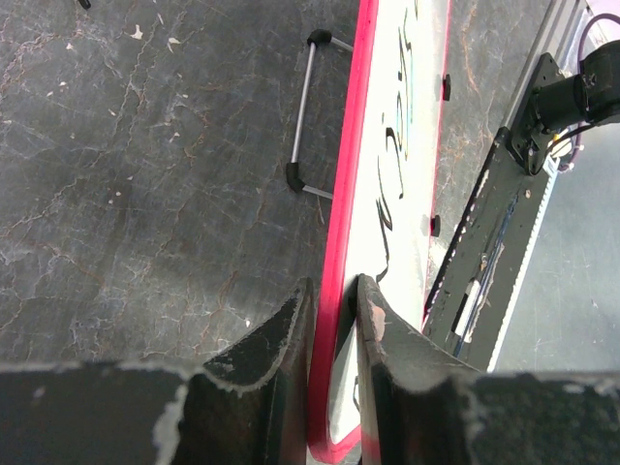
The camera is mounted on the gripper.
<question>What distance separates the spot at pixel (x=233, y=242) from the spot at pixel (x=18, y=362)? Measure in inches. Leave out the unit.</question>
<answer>6.0</answer>
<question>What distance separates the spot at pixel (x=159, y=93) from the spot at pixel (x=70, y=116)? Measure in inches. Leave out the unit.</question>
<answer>2.4</answer>
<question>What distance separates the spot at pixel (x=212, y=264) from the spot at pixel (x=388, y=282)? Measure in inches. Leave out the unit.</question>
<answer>6.5</answer>
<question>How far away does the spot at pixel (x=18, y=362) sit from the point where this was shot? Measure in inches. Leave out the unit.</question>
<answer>10.1</answer>
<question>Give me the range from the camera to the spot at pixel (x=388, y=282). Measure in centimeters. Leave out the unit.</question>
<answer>19.7</answer>
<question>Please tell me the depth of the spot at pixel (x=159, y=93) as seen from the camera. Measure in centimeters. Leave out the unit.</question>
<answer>31.3</answer>
